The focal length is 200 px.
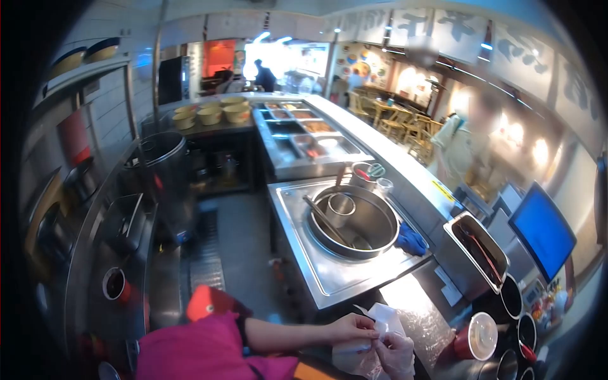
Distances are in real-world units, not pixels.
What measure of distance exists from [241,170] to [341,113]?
1.108 meters

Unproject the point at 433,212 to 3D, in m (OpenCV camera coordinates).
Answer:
(0.580, 0.060, 0.825)

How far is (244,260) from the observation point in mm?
1343

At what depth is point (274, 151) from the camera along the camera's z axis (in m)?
1.133

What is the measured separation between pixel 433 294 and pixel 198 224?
5.718ft

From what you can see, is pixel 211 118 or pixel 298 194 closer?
pixel 298 194

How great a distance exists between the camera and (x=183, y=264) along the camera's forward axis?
1.314m

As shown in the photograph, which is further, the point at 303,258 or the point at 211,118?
the point at 211,118

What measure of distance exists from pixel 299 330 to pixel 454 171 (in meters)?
1.450

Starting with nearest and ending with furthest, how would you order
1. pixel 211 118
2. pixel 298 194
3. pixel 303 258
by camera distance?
pixel 303 258 → pixel 298 194 → pixel 211 118

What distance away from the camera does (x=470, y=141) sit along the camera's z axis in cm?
105.4

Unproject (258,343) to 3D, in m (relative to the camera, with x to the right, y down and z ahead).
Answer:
(-0.100, 0.250, 0.260)

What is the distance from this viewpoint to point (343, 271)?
68.3 centimetres

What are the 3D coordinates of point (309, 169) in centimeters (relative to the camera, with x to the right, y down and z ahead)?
(-3.6, -18.3, 112.8)

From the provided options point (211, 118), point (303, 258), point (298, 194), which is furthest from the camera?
point (211, 118)

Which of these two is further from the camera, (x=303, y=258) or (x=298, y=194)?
(x=298, y=194)

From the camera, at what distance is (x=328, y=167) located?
3.871 ft

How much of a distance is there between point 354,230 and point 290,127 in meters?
0.908

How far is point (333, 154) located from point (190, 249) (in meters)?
1.403

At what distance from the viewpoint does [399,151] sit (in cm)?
125.4

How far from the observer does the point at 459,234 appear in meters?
0.594

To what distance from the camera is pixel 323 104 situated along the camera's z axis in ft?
6.123

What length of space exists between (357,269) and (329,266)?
0.113 m
